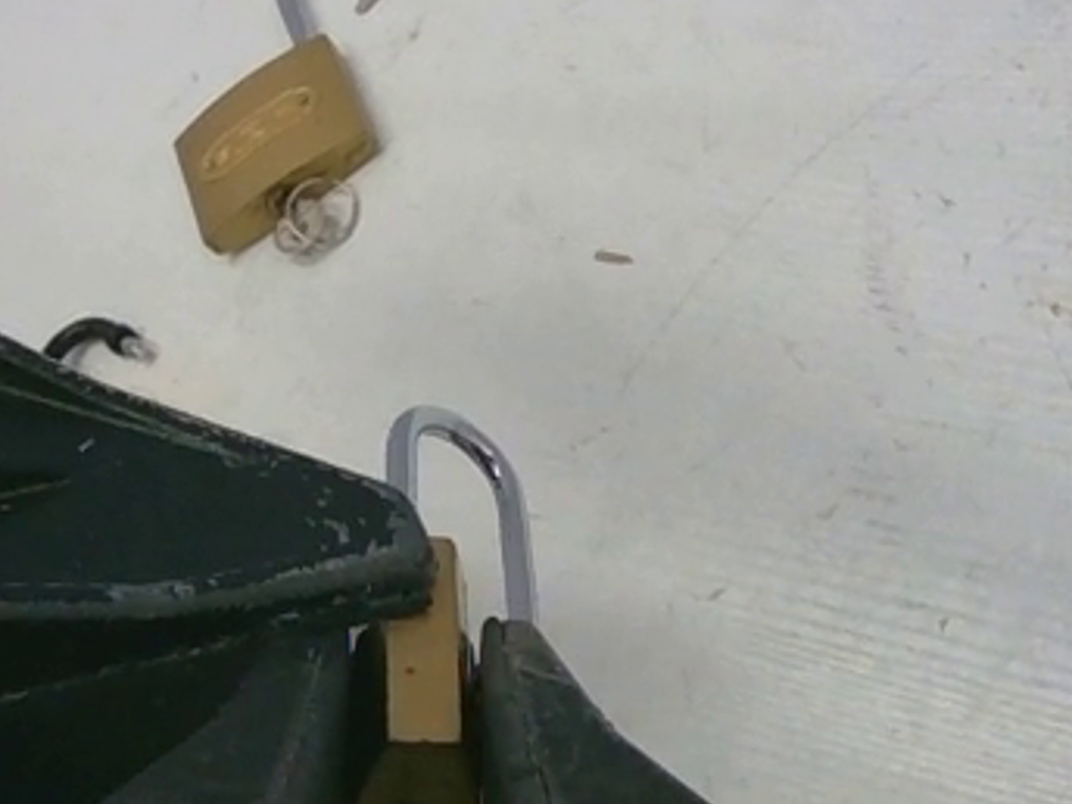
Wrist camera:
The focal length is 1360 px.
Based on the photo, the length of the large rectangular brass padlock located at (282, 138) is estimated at sixty-seven millimetres.
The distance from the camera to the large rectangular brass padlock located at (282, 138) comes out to four hundred forty-three millimetres.
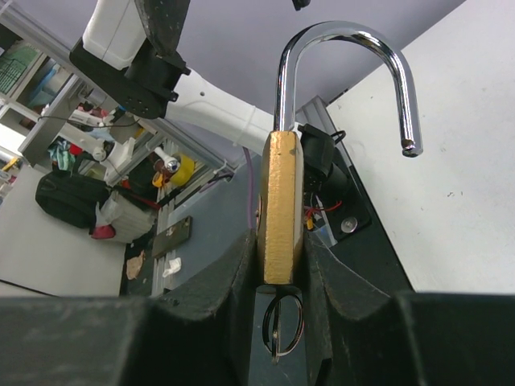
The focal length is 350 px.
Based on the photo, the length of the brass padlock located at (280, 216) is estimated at fifty-two millimetres.
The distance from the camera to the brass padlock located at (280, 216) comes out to one hundred twelve millimetres.
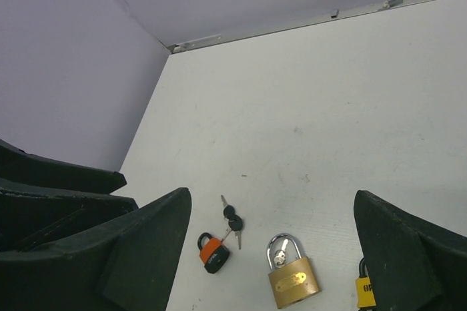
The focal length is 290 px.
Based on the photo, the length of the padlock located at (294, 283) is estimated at one hundred four millimetres.
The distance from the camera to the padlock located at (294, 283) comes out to four hundred three millimetres.
